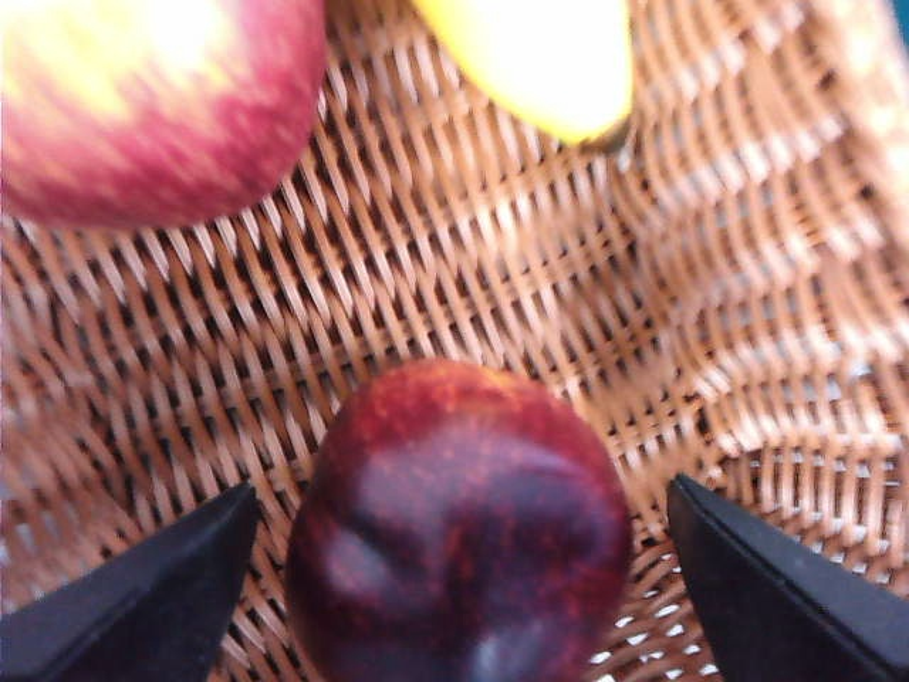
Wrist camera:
Relative to my fingers, the red-yellow apple is on my left.
Lining the jaws up with the banana requires a translation of one centimetre right and eight centimetres up.
To touch the basket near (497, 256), the robot must shift its gripper one centimetre right, four centimetres up and five centimetres forward.
The separation between the fingertips and the plum measures three centimetres.
Aligning the fingers with the red-yellow apple, as seen in the wrist camera, takes a vertical move of seven centimetres up.
The axial distance from the jaws to the banana is three centimetres.
